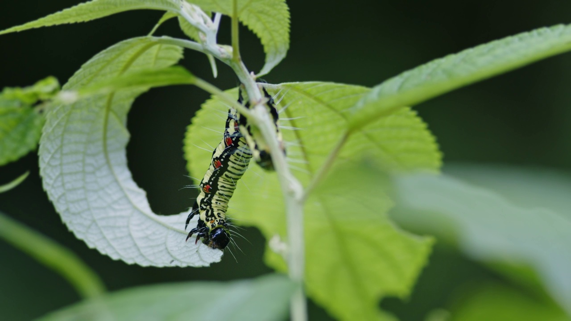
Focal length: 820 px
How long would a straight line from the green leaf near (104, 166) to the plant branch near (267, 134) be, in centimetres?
Approx. 6.5 centimetres.
